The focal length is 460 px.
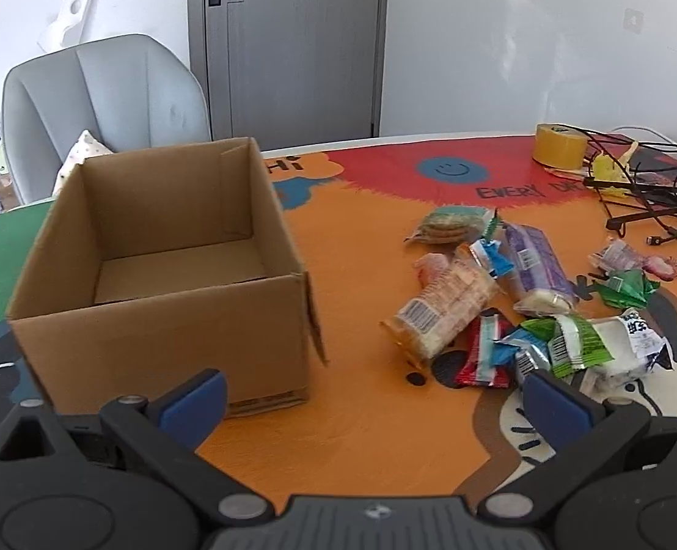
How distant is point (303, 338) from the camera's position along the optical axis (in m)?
0.227

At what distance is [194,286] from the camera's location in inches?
13.75

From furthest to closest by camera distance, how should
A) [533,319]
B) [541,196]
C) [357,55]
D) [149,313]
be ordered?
[357,55]
[541,196]
[533,319]
[149,313]

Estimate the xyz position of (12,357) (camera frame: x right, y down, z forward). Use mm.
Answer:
(-256, 65, 284)

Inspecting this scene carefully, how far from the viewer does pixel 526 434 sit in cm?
24.5

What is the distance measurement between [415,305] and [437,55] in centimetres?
149.0

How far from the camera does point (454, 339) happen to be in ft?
1.021

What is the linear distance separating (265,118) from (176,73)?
109.7 cm

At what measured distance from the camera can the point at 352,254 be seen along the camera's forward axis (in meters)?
0.400

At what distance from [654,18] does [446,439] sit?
0.948 m

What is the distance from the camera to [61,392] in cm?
20.2

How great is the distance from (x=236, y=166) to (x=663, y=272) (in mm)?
421

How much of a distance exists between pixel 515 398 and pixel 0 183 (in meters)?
1.828

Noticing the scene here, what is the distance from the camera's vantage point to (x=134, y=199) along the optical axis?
1.153ft

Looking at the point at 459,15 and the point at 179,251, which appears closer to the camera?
the point at 179,251

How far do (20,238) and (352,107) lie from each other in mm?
1831

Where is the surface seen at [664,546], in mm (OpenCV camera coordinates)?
(42, 37, 41)

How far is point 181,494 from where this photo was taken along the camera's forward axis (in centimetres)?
6.4

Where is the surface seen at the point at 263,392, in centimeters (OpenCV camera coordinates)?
(-4.1, 6.4, 24.2)

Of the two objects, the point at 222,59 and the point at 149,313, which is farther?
the point at 222,59

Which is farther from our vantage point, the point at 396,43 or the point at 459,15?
the point at 396,43

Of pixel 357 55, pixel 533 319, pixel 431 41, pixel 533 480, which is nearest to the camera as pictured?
pixel 533 480

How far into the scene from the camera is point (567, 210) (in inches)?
18.91
